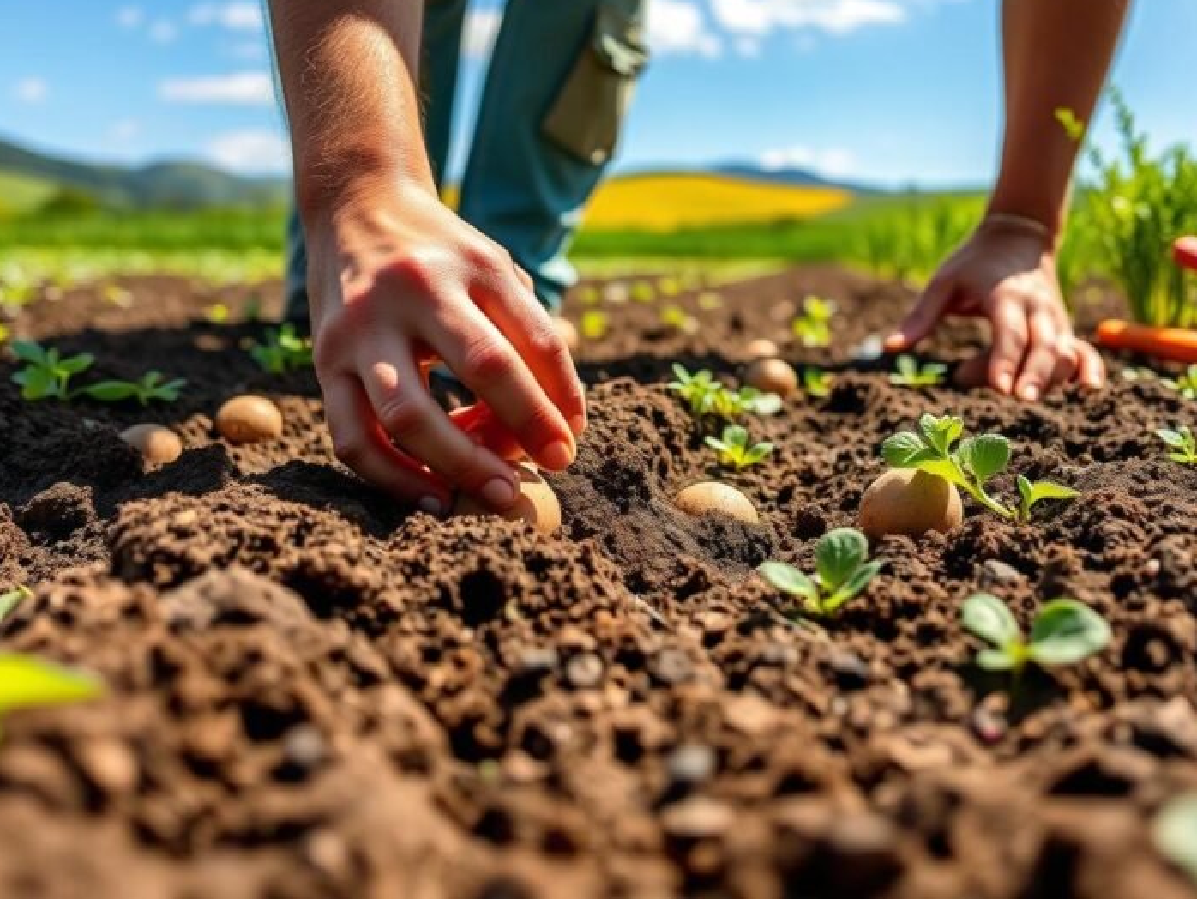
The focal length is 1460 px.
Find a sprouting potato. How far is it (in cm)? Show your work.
Pixel: (909, 503)
Opposite edges: (858, 508), (959, 500)
Size in the image = √((959 − 858)² + (508 − 500)²) = 101 px
True size ≈ 6.1 cm
Distance = focal length × true size / size in the image = 1460 × 6.1 / 101 = 88.2 cm
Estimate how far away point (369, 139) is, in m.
0.898
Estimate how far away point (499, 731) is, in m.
0.669
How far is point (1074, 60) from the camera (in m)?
1.411
